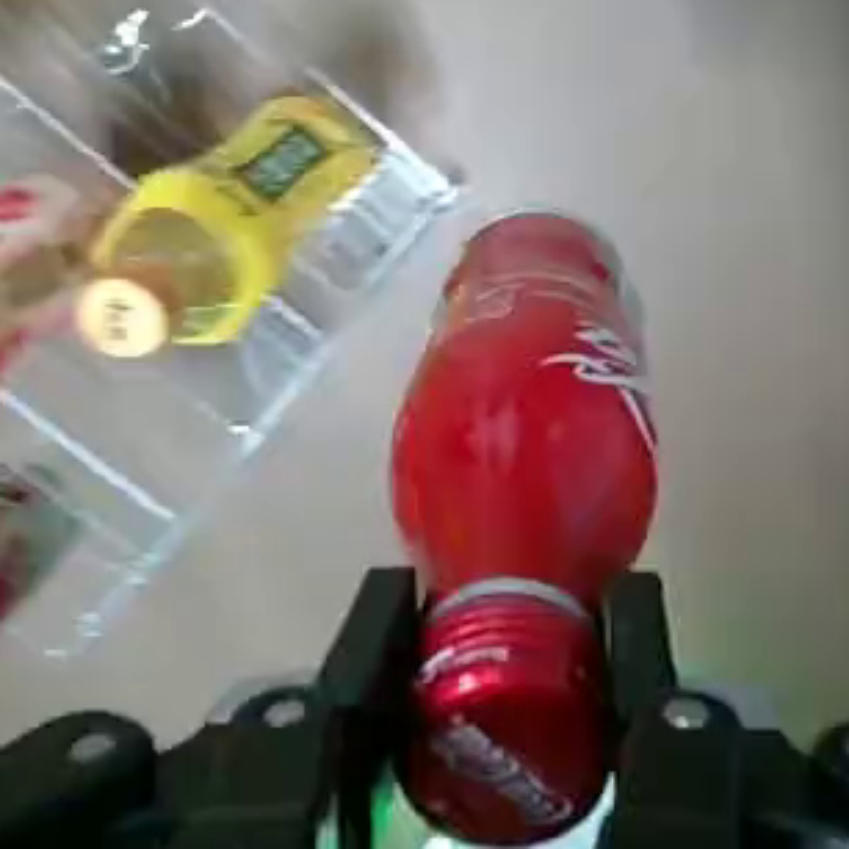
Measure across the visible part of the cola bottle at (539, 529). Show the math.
Actual size ≈ 4.1 cm
Edges: (399, 529), (645, 529)
Size in the image = 645 − 399 = 246 px
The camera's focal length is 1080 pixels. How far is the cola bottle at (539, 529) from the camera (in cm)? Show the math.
Distance = focal length × actual size / size in the image = 1080 × 4.1 / 246 = 18.0 cm
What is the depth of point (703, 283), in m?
0.567
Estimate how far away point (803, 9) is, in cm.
51.3
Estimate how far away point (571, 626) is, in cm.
14.1
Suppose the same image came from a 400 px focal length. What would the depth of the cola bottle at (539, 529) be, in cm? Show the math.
Distance = focal length × actual size / size in the image = 400 × 4.1 / 246 = 6.7 cm
